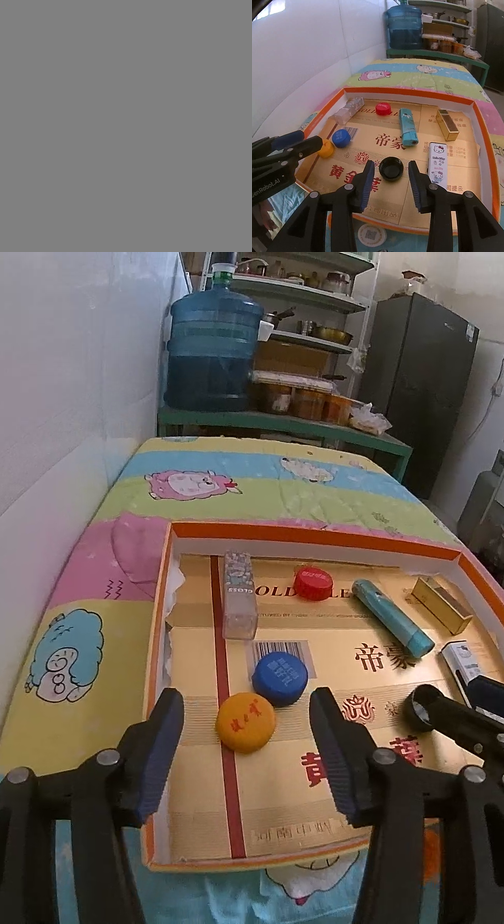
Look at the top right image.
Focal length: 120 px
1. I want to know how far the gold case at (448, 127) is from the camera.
6.6 inches
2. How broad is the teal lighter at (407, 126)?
0.9 inches
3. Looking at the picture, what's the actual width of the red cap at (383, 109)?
1.2 inches
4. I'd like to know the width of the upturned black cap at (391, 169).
1.2 inches
